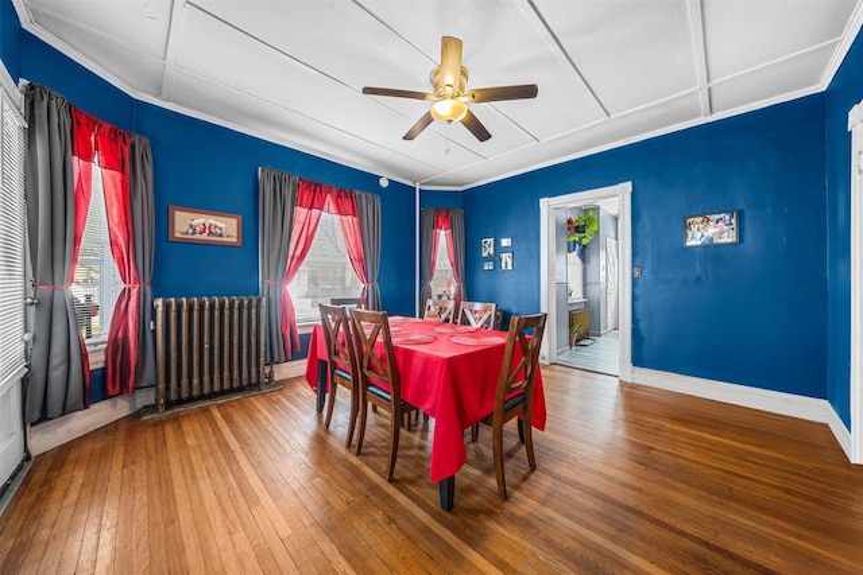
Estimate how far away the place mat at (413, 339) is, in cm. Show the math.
Endpoints: (392, 339), (435, 339)
Real size ≈ 29.1 cm
Apparent size = 435 - 392 = 43 px
Focal length ≈ 310 px
Depth = focal length · real size / apparent size = 310 · 29.1 / 43 = 209.8 cm
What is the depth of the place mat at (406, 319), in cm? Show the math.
Endpoints: (388, 319), (423, 319)
Real size ≈ 34.7 cm
Apparent size = 423 - 388 = 35 px
Depth = focal length · real size / apparent size = 310 · 34.7 / 35 = 307.3 cm
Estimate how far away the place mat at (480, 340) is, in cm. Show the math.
Endpoints: (450, 339), (504, 342)
Real size ≈ 36.3 cm
Apparent size = √((504 - 450)² + (342 - 339)²) = 54 px
Depth = focal length · real size / apparent size = 310 · 36.3 / 54 = 208.4 cm
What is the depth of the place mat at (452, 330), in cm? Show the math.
Endpoints: (433, 329), (476, 330)
Real size ≈ 34.6 cm
Apparent size = √((476 - 433)² + (330 - 329)²) = 43 px
Depth = focal length · real size / apparent size = 310 · 34.6 / 43 = 249.4 cm
